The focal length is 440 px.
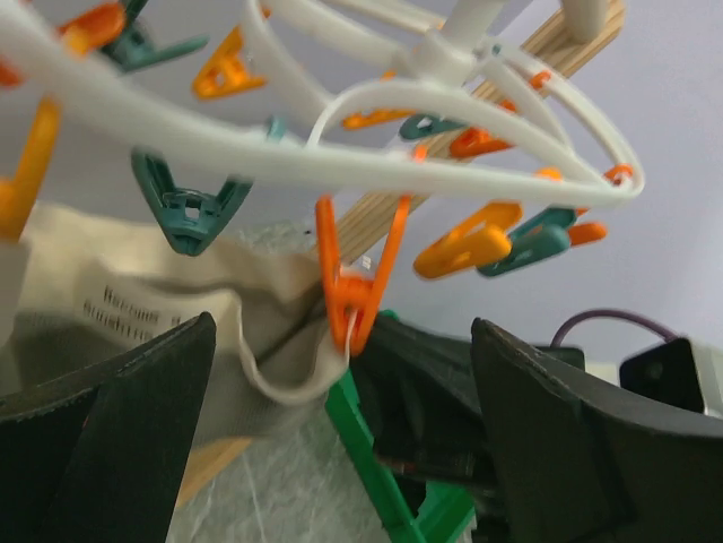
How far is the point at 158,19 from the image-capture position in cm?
37.6

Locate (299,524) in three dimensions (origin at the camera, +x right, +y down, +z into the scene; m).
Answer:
(-0.076, 0.318, 0.560)

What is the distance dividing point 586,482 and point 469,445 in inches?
5.49

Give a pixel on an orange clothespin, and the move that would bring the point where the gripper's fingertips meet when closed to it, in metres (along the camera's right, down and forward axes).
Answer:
[354,296], offset (0.004, -0.010, 0.002)

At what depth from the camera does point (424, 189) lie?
13.6cm

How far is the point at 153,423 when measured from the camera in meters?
0.106

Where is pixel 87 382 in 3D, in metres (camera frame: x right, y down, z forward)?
(-0.055, 0.022, 0.088)

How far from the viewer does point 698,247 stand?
2.126ft

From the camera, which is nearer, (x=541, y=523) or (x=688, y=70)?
(x=541, y=523)

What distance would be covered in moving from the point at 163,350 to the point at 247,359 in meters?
0.062

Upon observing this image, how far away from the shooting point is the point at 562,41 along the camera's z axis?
37.4 centimetres

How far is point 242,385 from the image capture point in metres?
0.176

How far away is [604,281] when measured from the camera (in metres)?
0.730

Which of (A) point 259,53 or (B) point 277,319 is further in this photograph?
(B) point 277,319

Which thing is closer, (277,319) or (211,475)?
(277,319)

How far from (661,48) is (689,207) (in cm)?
23.5

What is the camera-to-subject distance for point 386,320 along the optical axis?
0.627ft

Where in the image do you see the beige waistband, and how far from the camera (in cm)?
(277, 352), 18.1 cm

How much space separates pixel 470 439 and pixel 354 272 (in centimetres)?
10.6
